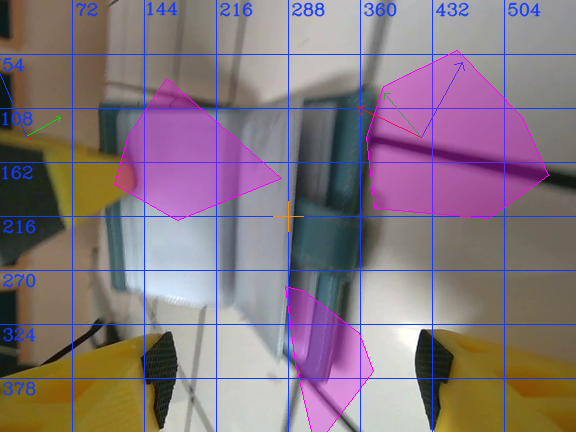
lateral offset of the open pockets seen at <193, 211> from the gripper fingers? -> Left by 50 mm
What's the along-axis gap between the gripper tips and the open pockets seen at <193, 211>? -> 93 mm
